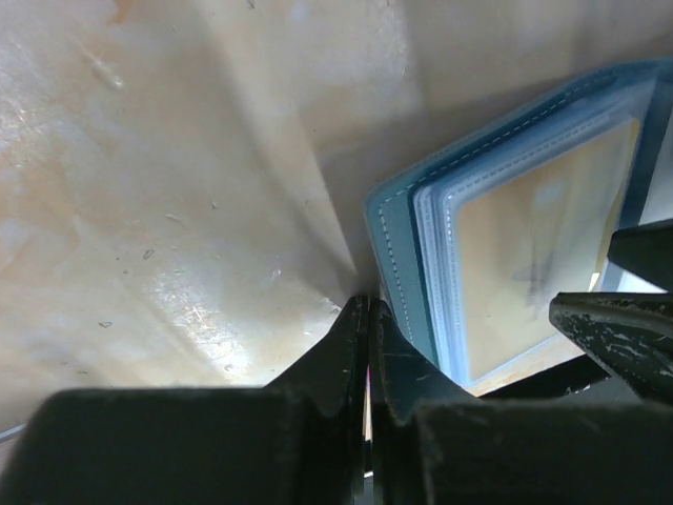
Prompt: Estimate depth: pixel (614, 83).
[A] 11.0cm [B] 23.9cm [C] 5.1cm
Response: A

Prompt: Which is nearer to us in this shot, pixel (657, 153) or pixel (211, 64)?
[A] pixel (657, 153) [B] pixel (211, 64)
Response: B

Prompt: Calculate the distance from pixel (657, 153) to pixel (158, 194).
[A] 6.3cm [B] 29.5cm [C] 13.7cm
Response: C

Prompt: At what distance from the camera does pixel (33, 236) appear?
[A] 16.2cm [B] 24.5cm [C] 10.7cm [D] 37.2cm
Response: C

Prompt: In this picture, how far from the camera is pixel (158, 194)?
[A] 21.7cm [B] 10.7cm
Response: B

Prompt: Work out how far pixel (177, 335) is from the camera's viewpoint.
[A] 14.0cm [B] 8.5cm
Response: A

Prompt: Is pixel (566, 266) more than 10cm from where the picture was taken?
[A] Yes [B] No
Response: A

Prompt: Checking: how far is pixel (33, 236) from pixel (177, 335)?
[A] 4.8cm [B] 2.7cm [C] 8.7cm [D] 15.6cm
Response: A

